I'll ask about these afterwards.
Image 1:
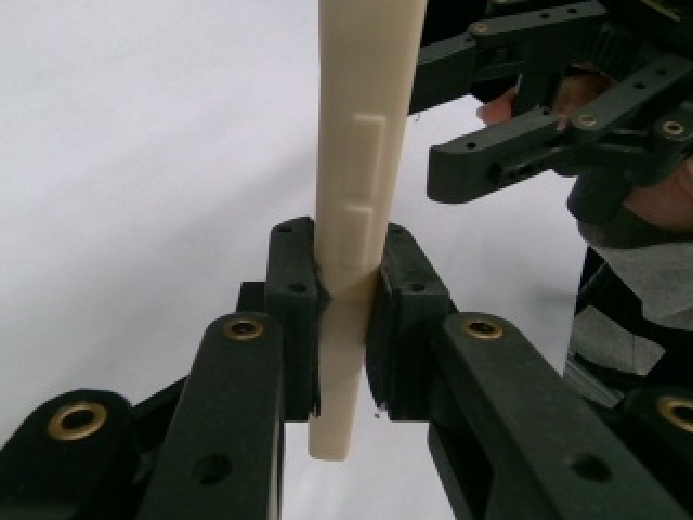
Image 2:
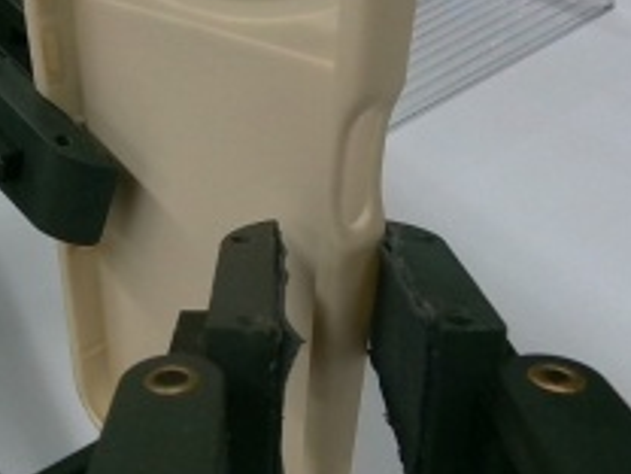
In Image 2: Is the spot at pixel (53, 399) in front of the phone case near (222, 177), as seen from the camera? No
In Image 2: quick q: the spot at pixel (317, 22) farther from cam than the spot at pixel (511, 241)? No
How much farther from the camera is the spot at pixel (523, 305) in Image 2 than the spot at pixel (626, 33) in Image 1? 0.053 m
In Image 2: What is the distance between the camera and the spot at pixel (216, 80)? 0.101 m
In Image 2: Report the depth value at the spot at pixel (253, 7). 0.090 m
